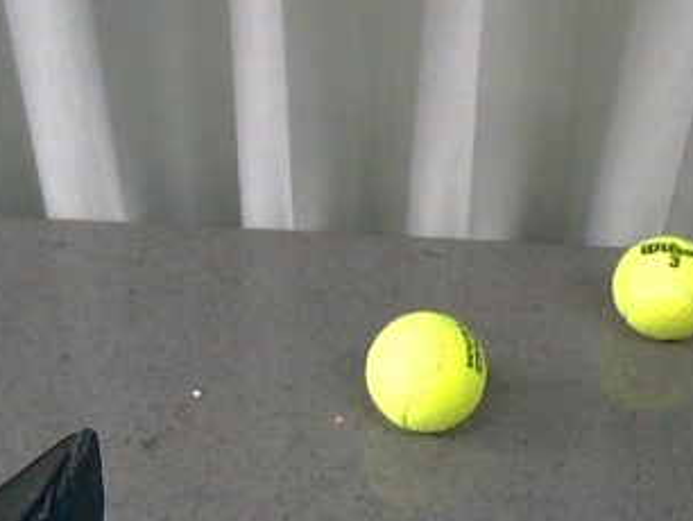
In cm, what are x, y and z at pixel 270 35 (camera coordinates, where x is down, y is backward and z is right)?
(-15.5, -63.1, -5.2)

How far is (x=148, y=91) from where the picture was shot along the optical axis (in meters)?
0.69

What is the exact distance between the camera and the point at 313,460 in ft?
1.60

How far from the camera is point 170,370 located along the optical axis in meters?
0.55

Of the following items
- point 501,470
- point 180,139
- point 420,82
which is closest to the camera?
point 501,470

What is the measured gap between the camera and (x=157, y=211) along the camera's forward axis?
2.429 ft

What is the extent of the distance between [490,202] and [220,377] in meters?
0.27

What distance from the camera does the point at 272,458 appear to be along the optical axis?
1.598 feet

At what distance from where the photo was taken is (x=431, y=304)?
0.63m

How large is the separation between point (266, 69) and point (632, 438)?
35.2 cm

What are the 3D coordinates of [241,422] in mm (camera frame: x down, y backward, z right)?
(92, -512, -59)

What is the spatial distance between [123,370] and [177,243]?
16.0 centimetres

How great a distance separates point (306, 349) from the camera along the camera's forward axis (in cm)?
57.5

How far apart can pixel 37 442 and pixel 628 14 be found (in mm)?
476

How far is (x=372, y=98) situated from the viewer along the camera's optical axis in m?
0.68

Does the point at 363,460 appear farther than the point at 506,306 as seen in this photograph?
No

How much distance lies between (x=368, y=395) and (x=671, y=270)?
0.21 meters

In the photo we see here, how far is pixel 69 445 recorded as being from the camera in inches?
3.75

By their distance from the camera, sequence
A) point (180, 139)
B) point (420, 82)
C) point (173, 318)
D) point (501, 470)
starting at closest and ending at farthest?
point (501, 470) → point (173, 318) → point (420, 82) → point (180, 139)

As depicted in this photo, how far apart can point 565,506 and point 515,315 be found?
180 mm

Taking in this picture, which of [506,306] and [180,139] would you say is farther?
[180,139]

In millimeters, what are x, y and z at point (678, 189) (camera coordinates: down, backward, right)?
(-54, -677, 252)

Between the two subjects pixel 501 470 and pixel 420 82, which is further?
pixel 420 82
